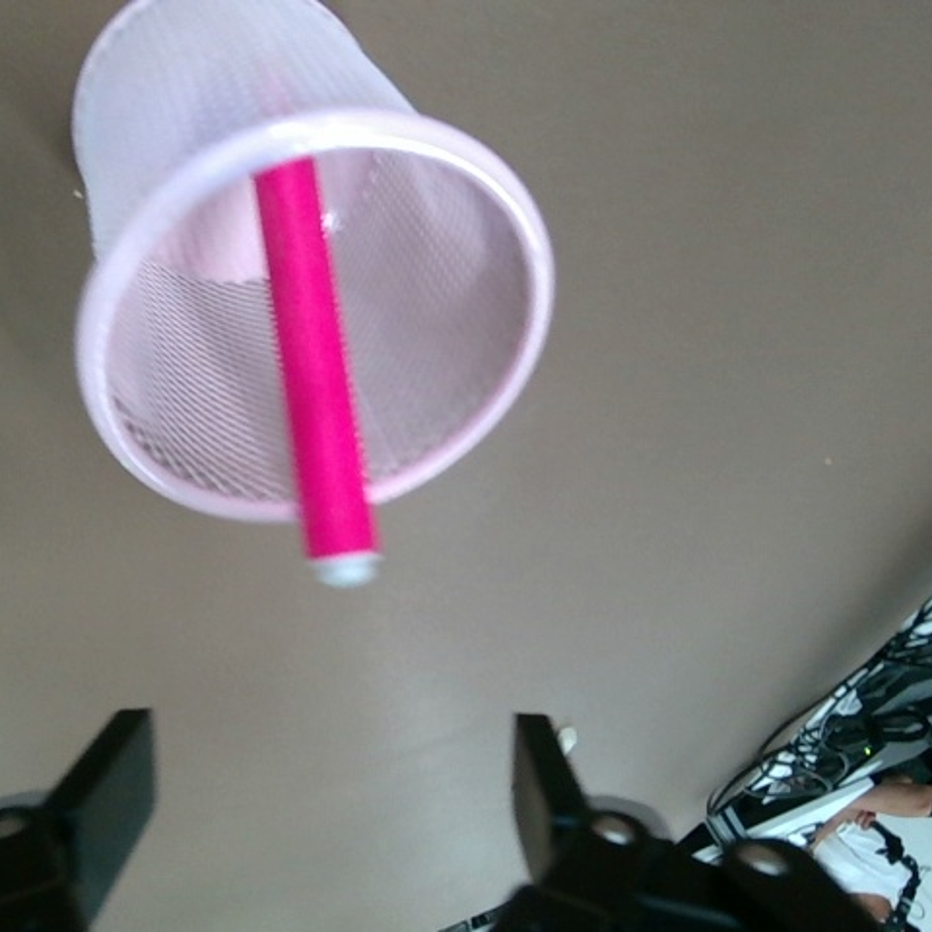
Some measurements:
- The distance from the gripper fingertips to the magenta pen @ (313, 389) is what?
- I estimate 7.7 cm.
